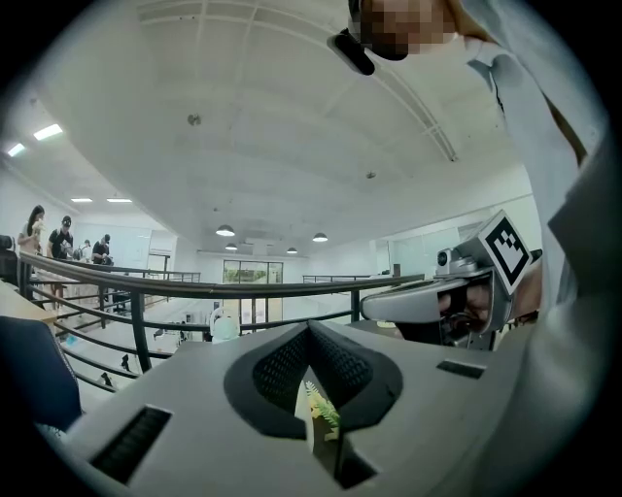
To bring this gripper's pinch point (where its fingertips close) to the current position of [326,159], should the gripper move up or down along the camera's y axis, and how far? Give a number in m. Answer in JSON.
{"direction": "up", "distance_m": 1.994}

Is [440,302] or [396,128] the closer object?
[440,302]

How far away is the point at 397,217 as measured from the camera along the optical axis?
12.151 feet

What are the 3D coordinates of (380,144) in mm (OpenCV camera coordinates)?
(1405, -2092, 2417)

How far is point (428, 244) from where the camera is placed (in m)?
4.364

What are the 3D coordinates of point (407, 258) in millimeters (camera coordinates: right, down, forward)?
(3628, 386, 4894)

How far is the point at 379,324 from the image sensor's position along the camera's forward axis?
0.768 metres

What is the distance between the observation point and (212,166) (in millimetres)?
2739

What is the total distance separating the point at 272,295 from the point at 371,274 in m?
4.540

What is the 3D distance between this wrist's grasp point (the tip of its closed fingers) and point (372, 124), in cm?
314.6

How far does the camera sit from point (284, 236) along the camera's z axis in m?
6.520

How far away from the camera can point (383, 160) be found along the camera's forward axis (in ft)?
9.317

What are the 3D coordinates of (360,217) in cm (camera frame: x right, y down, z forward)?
(165.3, -101.4, 468.6)

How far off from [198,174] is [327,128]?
3084 millimetres

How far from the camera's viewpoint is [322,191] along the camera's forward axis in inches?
158.55

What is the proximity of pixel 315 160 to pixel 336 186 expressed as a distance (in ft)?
3.616

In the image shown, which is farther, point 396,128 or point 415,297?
point 396,128

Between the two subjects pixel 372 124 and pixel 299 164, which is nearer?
pixel 372 124

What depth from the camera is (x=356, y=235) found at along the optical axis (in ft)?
16.076

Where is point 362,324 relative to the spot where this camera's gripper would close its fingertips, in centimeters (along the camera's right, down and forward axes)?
(31.7, 41.8, 70.8)

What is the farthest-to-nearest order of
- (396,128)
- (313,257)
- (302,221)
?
(313,257) > (302,221) > (396,128)

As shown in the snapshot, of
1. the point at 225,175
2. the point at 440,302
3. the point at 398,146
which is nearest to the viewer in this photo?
the point at 440,302

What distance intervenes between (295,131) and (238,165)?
1.518 m

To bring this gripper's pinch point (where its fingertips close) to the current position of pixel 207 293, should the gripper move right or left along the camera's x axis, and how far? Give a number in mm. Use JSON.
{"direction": "left", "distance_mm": 517}

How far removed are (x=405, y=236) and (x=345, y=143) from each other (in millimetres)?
4086

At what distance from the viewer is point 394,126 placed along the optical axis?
6.493ft

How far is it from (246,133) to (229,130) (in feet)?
1.007
